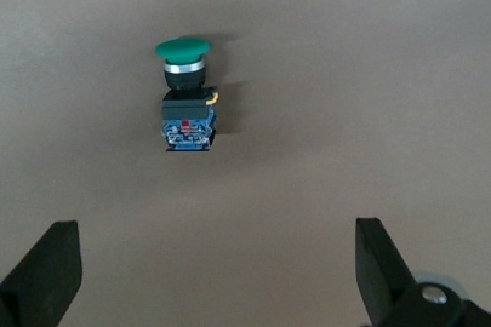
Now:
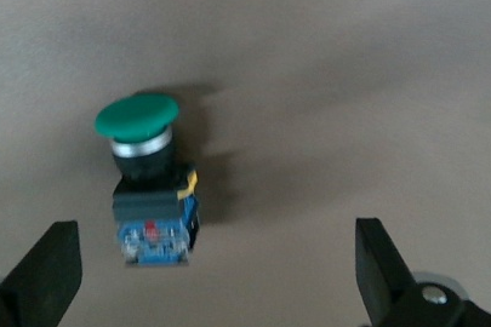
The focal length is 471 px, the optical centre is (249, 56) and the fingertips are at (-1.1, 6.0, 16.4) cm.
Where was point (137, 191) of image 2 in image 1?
[179, 99]
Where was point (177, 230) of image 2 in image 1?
[203, 128]
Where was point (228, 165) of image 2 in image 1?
[240, 91]
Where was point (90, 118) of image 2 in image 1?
[147, 51]
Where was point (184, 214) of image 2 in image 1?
[208, 118]
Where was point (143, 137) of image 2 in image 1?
[186, 61]
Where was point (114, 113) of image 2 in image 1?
[168, 44]
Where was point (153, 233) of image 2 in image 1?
[187, 128]
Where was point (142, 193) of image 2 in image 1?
[182, 100]
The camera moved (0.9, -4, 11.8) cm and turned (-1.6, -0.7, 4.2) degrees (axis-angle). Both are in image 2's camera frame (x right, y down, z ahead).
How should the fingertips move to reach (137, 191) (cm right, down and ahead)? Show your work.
Match in image 1: (179, 99)
Lens distortion: small
Corrected for the turn = (179, 99) rotated by (1.6, 0.7, -4.2) degrees = (188, 90)
Parallax in y = 90 − 191 = -101 px
Pixels from centre = 90 − 56 = 34 px
Depth = (focal length × move down − pixels from centre × move ahead) / parallax = (471 × (-4) − 34 × 11.8) / (-101) = (-1884 − 401.2) / (-101) = -2285.2 / (-101) = 22.6 cm
Right of the camera = (x − centre x) × depth / focal length = (137 − 249) × 22.6 / 471 = -5.4 cm
Down from the camera = (y − centre y) × depth / focal length = (191 − 56) × 22.6 / 471 = 6.5 cm
Offset = (right, down, depth) − fingertips = (-5.4, 6.5, 22.6) − (-1.1, 6.0, 16.4) = (-4.3, 0.5, 6.2) cm
Is that point where the fingertips would close? no
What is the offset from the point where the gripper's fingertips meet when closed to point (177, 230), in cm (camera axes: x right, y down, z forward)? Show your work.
Match in image 1: (203, 128)
Lens distortion: small
Corrected for the turn = (203, 128) rotated by (1.6, 0.7, -4.2) degrees = (214, 117)
Parallax in y = 117 − 230 = -113 px
Pixels from centre = 117 − 56 = 61 px
Depth = (focal length × move down − pixels from centre × move ahead) / parallax = (471 × (-4) − 61 × 11.8) / (-113) = (-1884 − 719.8) / (-113) = -2603.8 / (-113) = 23.0 cm
Right of the camera = (x − centre x) × depth / focal length = (177 − 249) × 23.0 / 471 = -3.5 cm
Down from the camera = (y − centre y) × depth / focal length = (230 − 56) × 23.0 / 471 = 8.5 cm
Offset = (right, down, depth) − fingertips = (-3.5, 8.5, 23.0) − (-1.1, 6.0, 16.4) = (-2.4, 2.5, 6.6) cm
Is that point where the fingertips would close? no
